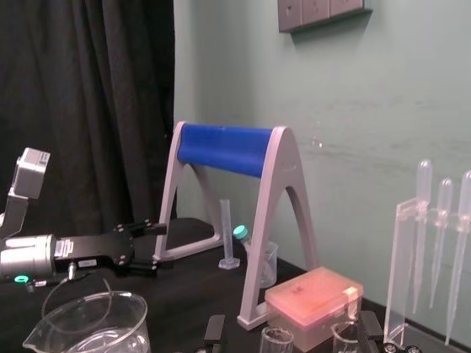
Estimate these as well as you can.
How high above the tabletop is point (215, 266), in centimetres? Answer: 0.0 cm
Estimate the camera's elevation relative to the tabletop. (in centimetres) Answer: 30.2 cm
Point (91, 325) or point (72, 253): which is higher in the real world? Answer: Point (72, 253)
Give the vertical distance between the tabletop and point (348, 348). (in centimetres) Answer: 3.8 cm
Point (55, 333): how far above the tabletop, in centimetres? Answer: 10.3 cm
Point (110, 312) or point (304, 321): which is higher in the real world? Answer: Point (110, 312)
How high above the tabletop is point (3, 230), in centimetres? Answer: 17.0 cm
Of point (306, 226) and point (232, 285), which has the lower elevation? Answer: Point (232, 285)
